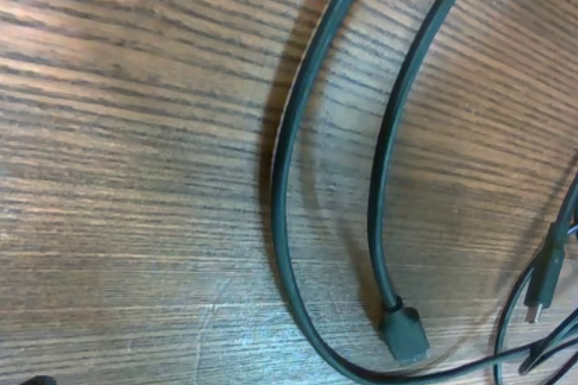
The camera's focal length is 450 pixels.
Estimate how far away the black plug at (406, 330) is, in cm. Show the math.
Real size ≈ 1.4 cm
Endpoints: (384, 338), (423, 325)
Size in pixels = √((423 - 384)² + (338 - 325)²) = 41 px
Depth = focal length × real size / size in pixels = 450 × 1.4 / 41 = 15.4 cm
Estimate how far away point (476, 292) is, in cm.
19.1
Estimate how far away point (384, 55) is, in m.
0.12
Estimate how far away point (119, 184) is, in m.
0.10
